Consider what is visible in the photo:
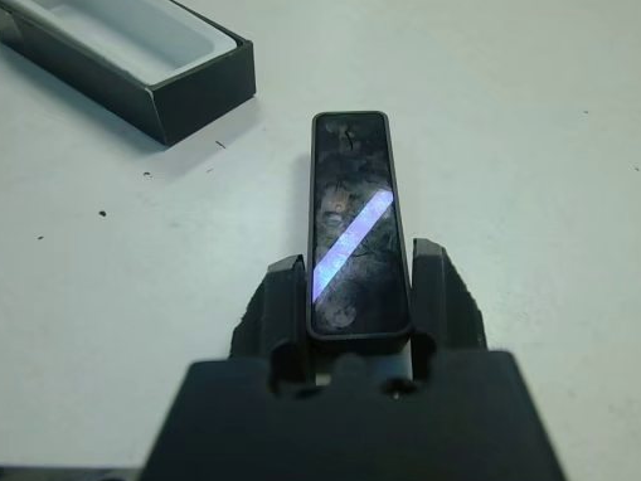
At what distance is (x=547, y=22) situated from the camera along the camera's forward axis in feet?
0.887

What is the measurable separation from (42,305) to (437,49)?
241mm

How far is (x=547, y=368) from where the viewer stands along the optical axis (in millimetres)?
121

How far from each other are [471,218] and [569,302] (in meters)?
0.052

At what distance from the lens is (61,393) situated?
0.381 feet

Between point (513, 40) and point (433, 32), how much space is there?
5.5 cm

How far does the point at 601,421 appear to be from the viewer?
0.111m

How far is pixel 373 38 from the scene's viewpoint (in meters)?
0.240

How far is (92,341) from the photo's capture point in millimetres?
125

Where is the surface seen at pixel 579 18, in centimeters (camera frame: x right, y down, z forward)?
(19.9, -17.2, 28.0)

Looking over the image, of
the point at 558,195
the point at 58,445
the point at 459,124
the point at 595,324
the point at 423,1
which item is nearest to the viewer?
the point at 58,445

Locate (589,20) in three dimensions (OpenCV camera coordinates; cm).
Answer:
(20.7, -17.0, 27.9)

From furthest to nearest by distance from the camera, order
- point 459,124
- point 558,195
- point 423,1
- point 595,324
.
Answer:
point 423,1 > point 459,124 > point 558,195 > point 595,324

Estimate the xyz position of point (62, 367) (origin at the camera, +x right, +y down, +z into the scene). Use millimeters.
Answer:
(-80, 39, 121)

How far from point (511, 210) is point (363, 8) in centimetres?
18.1

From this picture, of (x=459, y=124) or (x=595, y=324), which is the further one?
(x=459, y=124)

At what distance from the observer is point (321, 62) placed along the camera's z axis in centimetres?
22.1

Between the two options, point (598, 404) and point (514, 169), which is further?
point (514, 169)

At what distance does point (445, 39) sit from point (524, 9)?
9.2 cm

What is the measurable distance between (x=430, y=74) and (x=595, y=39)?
149mm

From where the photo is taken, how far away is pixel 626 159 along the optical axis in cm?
18.7

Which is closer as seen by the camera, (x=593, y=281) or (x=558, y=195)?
(x=593, y=281)

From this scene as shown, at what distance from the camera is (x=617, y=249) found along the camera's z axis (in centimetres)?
15.2
